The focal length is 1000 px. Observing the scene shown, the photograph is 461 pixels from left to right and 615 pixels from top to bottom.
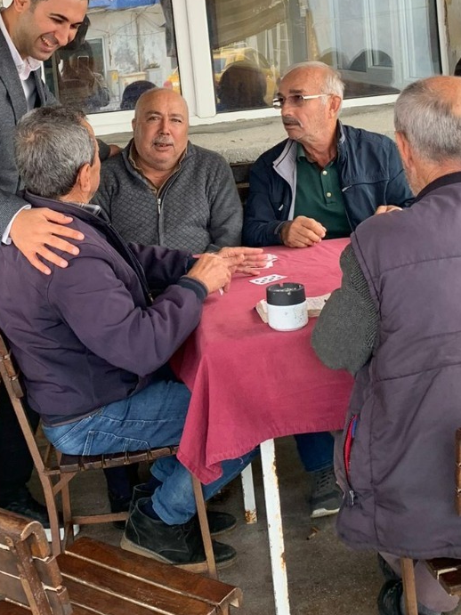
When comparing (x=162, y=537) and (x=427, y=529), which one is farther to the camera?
(x=162, y=537)

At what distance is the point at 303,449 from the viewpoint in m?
3.63

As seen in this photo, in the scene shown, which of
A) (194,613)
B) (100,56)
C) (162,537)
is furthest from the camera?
(100,56)

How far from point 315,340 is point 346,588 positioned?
1.13m

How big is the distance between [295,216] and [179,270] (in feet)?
2.49

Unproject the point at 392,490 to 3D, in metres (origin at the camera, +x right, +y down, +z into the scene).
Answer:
(0.34, 0.38, 2.24)

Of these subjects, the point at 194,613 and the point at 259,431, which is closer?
the point at 194,613

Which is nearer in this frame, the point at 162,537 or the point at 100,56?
the point at 162,537

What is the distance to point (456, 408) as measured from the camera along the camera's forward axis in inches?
83.8

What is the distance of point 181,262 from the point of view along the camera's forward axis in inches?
125

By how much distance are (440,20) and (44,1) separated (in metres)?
2.31

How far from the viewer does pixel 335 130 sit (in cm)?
372

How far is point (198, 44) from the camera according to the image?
4.56 meters

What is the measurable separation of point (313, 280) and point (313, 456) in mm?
829

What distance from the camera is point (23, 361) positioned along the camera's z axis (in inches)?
112

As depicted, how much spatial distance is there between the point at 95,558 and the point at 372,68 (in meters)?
3.11

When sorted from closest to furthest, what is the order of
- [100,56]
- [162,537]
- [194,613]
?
[194,613], [162,537], [100,56]

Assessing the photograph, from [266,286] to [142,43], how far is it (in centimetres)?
198

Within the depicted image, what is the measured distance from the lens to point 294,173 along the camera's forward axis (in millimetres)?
3748

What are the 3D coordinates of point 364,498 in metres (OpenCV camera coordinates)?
(0.29, 0.42, 2.32)

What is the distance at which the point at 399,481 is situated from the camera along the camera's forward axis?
2.22m

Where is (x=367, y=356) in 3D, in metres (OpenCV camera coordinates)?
(0.30, 0.10, 2.25)

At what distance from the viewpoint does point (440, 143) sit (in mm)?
2240
